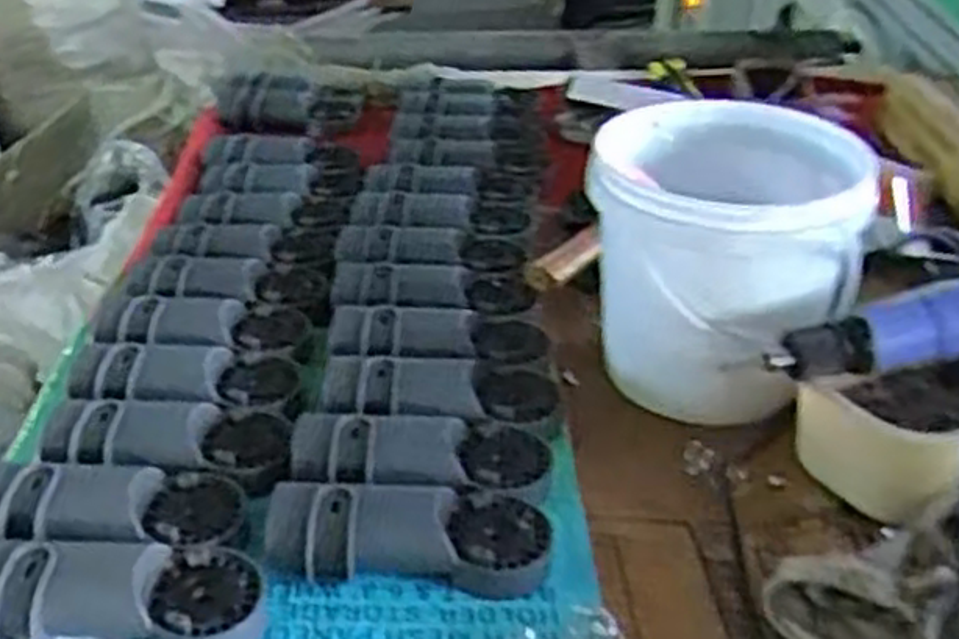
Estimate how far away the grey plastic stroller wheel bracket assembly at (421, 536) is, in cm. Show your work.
Endpoints: (264, 524), (549, 549)
Actual span ≈ 16.8 cm
Span in the image = √((549 - 264)² + (549 - 524)²) = 286 px
Focal length ≈ 1050 px
Distance = focal length · actual span / span in the image = 1050 · 16.8 / 286 = 61.7 cm
